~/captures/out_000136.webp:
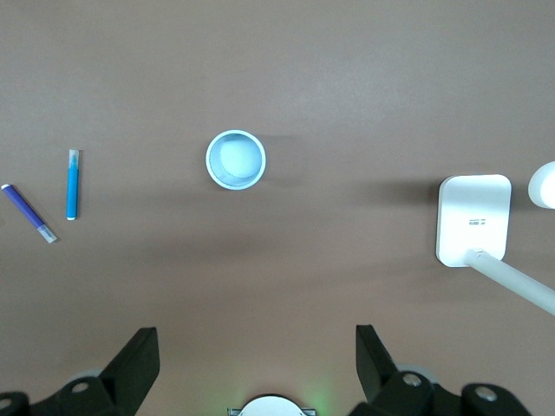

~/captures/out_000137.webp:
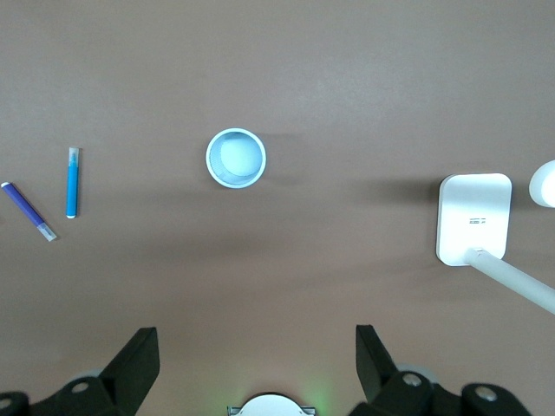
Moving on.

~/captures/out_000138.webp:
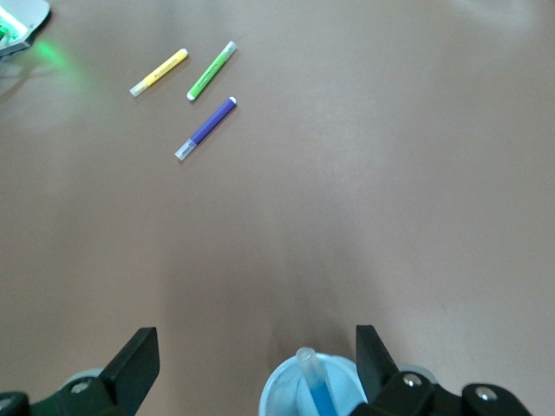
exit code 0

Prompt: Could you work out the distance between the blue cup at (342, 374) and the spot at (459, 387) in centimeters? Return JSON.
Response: {"result_cm": 12.9}

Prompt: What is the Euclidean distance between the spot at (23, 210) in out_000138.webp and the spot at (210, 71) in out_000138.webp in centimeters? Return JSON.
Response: {"result_cm": 42.3}

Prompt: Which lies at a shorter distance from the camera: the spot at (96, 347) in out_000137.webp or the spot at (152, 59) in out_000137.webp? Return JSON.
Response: {"result": "spot at (152, 59) in out_000137.webp"}

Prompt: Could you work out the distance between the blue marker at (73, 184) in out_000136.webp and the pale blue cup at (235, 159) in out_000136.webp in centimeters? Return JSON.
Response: {"result_cm": 30.1}

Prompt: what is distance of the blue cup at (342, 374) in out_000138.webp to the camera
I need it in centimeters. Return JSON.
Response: {"result_cm": 26.7}

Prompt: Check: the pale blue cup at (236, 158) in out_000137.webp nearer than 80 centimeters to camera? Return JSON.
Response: {"result": true}

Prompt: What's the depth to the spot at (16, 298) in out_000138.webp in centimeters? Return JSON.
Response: {"result_cm": 52.3}

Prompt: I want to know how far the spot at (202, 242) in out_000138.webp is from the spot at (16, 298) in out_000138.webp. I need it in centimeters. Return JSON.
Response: {"result_cm": 32.9}

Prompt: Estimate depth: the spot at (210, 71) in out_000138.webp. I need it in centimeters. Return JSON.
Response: {"result_cm": 58.5}

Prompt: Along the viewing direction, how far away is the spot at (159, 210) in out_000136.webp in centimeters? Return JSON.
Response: {"result_cm": 62.5}

